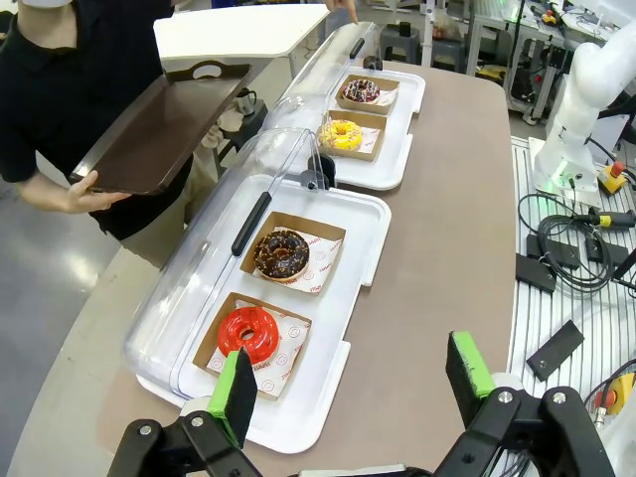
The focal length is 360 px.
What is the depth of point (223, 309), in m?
0.54
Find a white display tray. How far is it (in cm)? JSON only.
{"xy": [285, 424], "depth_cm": 45.3}
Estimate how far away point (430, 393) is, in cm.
47.7
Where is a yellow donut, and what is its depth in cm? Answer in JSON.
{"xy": [343, 134], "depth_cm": 76.2}
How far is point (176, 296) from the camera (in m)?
0.39
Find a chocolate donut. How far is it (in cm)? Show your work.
Position in the image: (281, 255)
Opposite edges: (254, 255), (308, 255)
Apparent size = 308 - 254 = 54 px
Actual size ≈ 8.9 cm
Depth = focal length · actual size / apparent size = 360 · 8.9 / 54 = 59.3 cm
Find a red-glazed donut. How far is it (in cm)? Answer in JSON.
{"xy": [248, 320], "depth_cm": 52.0}
